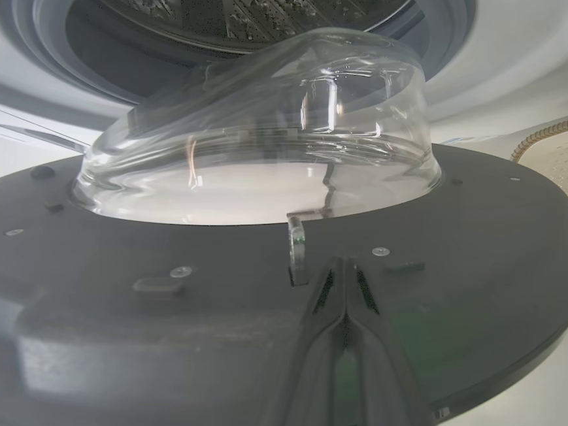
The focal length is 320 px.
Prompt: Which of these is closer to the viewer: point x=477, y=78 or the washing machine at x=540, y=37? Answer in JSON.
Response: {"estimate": "washing machine at x=540, y=37"}

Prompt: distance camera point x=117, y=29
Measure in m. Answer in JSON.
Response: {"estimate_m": 0.280}

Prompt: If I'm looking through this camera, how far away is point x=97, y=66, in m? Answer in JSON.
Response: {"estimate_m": 0.258}

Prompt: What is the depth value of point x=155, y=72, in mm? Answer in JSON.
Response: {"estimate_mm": 304}

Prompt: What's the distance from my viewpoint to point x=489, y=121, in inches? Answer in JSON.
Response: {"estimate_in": 15.5}

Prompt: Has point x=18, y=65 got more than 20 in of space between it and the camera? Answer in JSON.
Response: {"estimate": false}

